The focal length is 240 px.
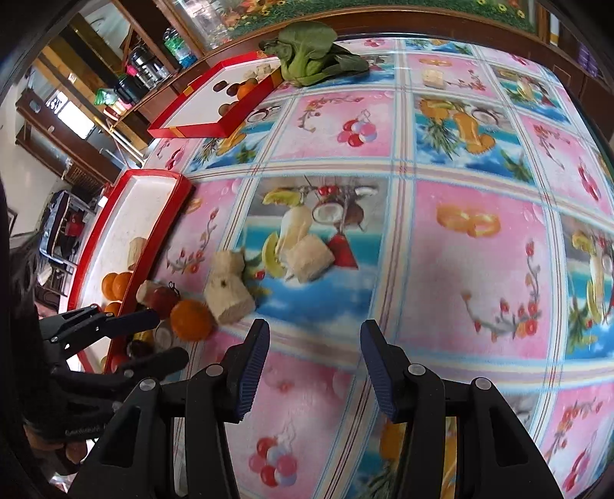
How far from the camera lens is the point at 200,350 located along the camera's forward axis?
0.178m

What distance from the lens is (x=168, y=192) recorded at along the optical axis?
0.270 metres

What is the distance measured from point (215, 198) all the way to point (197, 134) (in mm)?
163

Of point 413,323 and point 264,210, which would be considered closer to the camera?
point 413,323

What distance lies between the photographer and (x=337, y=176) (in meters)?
0.195

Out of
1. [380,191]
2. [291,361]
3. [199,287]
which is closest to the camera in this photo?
[291,361]

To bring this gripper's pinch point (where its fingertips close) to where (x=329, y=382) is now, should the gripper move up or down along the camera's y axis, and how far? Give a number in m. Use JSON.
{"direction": "down", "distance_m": 0.042}

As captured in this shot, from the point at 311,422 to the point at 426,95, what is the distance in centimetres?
34.3

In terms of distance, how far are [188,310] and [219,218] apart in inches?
4.04

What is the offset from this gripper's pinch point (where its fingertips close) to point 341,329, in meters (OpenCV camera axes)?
(0.018, 0.007, 0.023)

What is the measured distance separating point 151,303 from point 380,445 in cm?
22.3

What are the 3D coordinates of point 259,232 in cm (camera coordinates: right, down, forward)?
(-4.6, -2.8, 20.1)

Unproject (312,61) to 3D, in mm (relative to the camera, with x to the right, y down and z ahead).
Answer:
(-1, -277, 236)

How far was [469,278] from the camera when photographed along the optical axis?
0.136 m

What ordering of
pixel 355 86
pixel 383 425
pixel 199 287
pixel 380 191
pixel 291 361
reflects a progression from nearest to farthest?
pixel 383 425, pixel 291 361, pixel 380 191, pixel 199 287, pixel 355 86

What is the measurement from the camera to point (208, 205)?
0.236 m

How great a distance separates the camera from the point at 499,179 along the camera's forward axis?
14.8 cm

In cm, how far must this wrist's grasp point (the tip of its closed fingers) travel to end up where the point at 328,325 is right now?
2.9

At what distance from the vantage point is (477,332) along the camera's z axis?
123 mm

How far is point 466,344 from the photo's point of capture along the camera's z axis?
0.404ft

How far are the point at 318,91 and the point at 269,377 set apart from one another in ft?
1.100

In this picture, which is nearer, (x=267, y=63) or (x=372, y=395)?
(x=372, y=395)

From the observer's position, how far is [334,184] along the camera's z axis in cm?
19.3

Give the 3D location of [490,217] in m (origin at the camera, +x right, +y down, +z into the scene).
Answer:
(0.137, -0.036, 0.143)

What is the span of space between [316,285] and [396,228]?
72 mm

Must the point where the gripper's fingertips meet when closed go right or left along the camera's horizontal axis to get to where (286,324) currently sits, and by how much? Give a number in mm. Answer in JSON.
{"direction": "left", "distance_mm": 21}

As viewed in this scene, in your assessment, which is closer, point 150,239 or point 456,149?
point 456,149
